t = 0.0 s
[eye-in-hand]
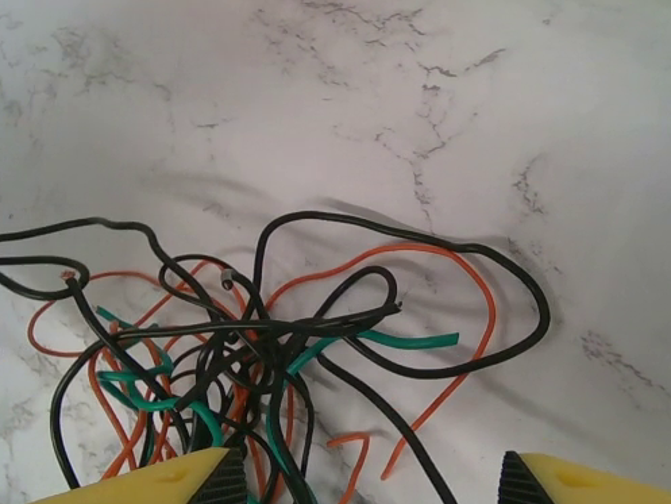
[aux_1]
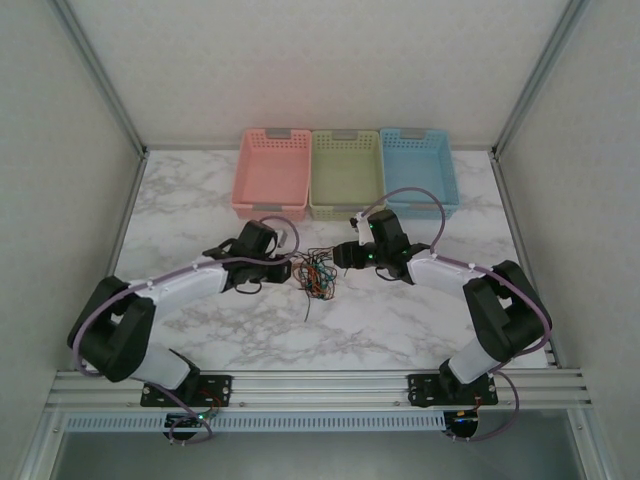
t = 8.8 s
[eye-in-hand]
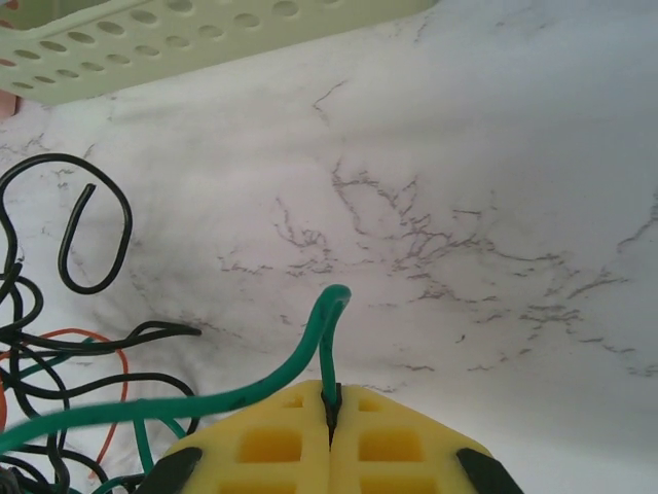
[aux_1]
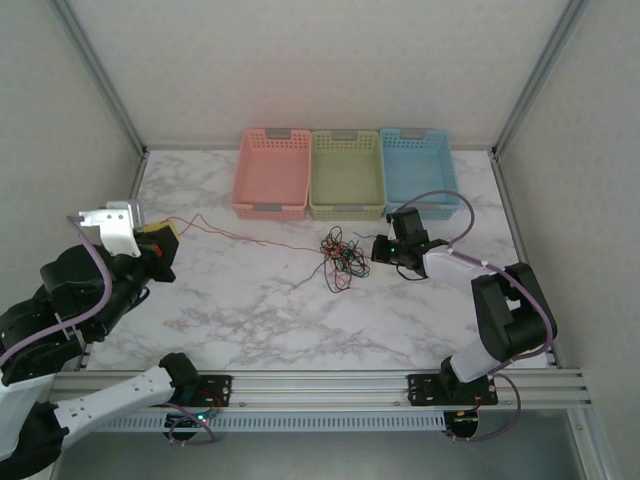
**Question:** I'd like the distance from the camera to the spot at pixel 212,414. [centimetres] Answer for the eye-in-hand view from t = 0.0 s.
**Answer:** 17.4 cm.

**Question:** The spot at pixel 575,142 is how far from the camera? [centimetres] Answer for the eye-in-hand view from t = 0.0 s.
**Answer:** 15.4 cm.

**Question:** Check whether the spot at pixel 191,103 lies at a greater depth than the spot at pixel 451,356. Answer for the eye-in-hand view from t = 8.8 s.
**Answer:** Yep.

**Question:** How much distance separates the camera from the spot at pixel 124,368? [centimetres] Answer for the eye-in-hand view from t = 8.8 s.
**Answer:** 17.0 cm.

